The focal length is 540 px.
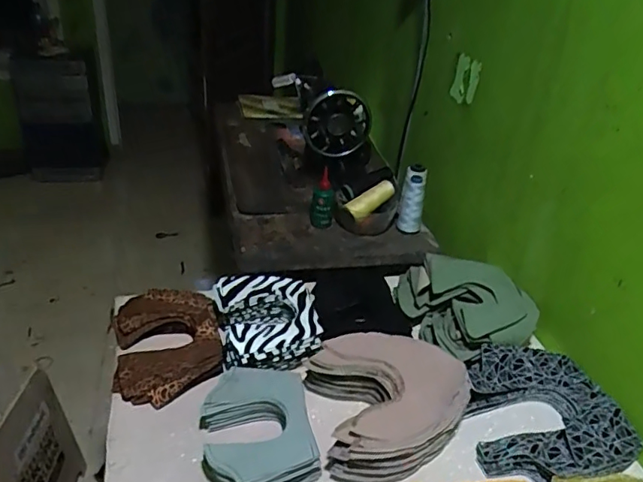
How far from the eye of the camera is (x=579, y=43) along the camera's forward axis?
706 mm

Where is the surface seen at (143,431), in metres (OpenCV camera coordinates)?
(-0.210, 0.224, 0.634)

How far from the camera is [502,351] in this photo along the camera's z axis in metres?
0.72

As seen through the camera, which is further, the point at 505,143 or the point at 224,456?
the point at 505,143

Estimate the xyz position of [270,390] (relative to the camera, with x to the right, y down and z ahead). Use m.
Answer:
(-0.061, 0.179, 0.649)

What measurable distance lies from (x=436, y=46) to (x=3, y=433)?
1097 mm

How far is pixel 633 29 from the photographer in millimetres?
612

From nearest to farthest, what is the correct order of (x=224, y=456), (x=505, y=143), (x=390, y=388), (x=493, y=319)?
1. (x=224, y=456)
2. (x=390, y=388)
3. (x=493, y=319)
4. (x=505, y=143)

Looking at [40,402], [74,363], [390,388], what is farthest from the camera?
[74,363]

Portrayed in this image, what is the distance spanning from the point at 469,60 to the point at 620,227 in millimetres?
439

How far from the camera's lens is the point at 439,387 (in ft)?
2.10

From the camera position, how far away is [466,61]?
0.95 m

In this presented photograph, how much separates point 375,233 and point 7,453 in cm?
80.8

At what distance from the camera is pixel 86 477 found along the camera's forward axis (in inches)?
52.32

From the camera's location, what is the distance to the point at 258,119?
57.07 inches

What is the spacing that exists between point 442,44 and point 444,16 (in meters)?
0.05

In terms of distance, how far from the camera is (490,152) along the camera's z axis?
943 millimetres

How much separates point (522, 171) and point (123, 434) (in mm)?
661

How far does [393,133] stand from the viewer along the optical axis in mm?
1194

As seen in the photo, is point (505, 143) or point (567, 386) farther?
point (505, 143)

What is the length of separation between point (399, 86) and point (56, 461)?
3.708 feet

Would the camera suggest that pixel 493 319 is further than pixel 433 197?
No

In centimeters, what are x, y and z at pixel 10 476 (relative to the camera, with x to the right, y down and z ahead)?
(-58.9, 44.7, 102.5)
